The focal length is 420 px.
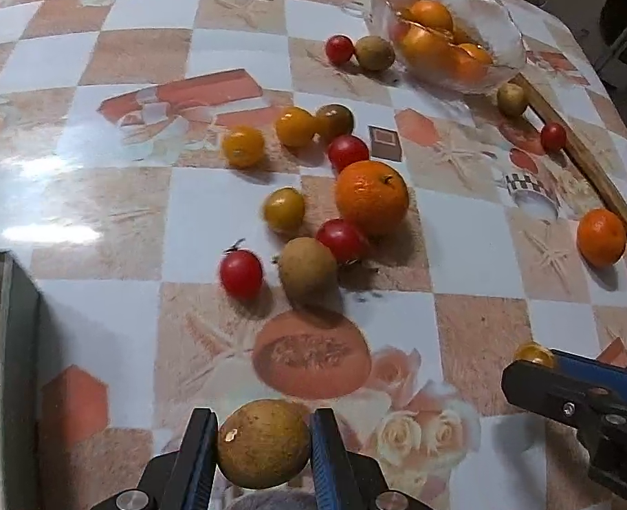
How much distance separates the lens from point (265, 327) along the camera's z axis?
0.588 ft

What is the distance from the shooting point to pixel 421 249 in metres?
0.22

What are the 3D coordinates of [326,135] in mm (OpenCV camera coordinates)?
(8, -65, 224)

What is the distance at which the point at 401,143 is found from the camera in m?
0.25

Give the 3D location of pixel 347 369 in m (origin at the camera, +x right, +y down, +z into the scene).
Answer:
(0.015, 0.050, 0.180)

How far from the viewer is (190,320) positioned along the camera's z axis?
172 millimetres

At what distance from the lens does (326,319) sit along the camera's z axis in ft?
0.62

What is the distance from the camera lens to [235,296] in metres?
0.17

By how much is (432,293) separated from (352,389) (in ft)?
0.22

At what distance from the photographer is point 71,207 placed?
0.595ft

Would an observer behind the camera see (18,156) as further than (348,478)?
Yes

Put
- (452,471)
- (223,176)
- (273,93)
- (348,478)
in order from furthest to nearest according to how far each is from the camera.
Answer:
(273,93) > (223,176) > (452,471) > (348,478)

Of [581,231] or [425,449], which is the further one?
[581,231]

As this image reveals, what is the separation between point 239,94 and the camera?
237 millimetres

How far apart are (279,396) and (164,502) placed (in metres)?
0.10

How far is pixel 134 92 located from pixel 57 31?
105 mm

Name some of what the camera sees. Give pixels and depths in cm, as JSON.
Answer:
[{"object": "brown longan", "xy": [263, 442], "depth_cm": 9.6}, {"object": "grey box", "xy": [23, 317], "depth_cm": 13.7}]

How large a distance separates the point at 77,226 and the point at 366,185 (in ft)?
0.45
